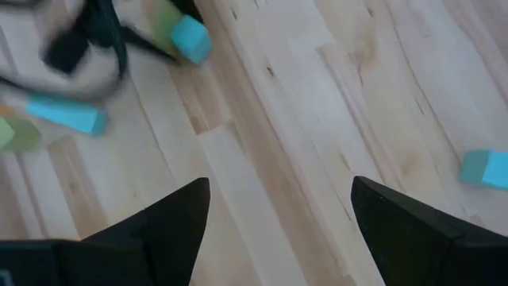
Operator: Can you see if the cyan cube at pixel (484, 171) is left of the fingertips? Reply YES or NO.
Robot: NO
Operator: Identify whether the green block at pixel (20, 134) is left or right of the gripper in the image.
Robot: Left
Operator: Tell me the along-axis distance from the gripper's tips to the green block at pixel (20, 134). Measure in cm.
Robot: 17.7 centimetres
